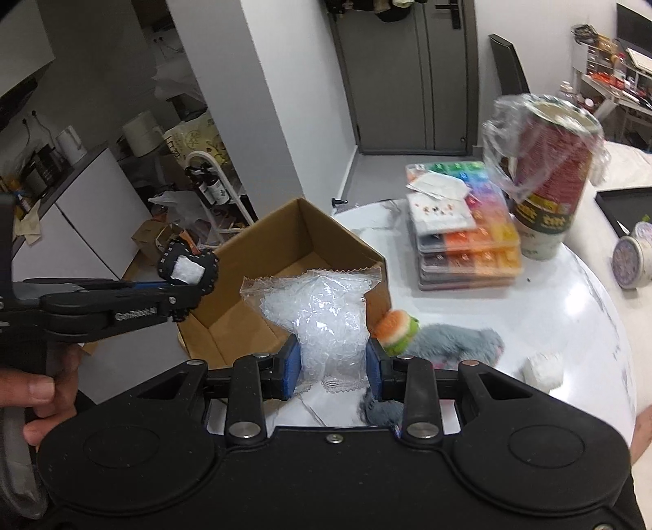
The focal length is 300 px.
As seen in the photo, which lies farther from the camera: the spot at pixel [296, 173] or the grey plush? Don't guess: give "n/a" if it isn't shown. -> The spot at pixel [296, 173] is further away.
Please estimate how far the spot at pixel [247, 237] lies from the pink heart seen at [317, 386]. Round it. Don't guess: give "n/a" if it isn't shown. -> n/a
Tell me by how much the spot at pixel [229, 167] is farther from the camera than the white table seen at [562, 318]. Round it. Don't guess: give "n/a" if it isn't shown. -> About 79cm further away.
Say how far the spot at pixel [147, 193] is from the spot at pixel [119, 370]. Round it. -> They're about 114cm apart.
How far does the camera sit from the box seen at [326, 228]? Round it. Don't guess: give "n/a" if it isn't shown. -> I'd estimate 35cm.
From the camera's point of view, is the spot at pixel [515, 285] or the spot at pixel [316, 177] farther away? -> It's the spot at pixel [316, 177].
